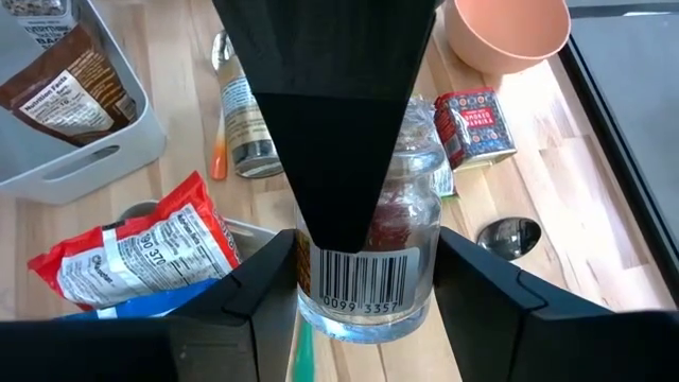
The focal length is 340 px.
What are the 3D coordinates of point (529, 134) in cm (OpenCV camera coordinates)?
(24.5, -7.0, 43.7)

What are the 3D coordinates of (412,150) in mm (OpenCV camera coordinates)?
(19, -10, 86)

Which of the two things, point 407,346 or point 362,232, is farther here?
point 407,346

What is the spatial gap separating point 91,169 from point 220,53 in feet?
0.579

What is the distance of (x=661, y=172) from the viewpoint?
59.77 inches

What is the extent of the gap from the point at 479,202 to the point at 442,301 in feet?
1.078

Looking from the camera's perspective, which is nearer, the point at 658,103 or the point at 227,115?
the point at 227,115

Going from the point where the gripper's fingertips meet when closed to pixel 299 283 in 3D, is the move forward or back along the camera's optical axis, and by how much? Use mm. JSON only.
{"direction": "back", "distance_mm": 23}

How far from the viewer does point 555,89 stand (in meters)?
0.467

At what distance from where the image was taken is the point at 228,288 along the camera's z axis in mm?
69

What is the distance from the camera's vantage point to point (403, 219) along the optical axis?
85 mm

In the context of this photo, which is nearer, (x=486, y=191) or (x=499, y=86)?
(x=486, y=191)

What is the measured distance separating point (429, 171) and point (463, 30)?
361 millimetres

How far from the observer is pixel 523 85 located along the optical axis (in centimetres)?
46.0

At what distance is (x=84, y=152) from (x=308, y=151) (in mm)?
266

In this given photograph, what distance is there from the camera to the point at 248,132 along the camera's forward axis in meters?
0.313

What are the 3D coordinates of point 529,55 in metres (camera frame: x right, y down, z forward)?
(0.236, -0.163, 0.420)

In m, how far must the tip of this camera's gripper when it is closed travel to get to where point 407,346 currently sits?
0.268

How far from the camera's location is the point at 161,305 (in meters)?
0.221

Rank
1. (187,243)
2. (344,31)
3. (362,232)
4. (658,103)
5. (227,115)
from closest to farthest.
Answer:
(344,31) → (362,232) → (187,243) → (227,115) → (658,103)

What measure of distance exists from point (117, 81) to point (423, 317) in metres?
0.307

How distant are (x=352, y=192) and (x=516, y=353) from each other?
1.70 inches

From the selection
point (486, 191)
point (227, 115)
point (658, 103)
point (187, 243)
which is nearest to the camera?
point (187, 243)

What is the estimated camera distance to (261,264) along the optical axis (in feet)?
0.261

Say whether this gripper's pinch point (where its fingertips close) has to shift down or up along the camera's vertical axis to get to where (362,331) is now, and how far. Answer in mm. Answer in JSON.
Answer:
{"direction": "down", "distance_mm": 19}

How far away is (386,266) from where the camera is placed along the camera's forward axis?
0.086m

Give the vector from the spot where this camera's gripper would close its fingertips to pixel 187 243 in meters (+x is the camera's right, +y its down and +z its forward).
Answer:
(-0.112, 0.018, 0.126)
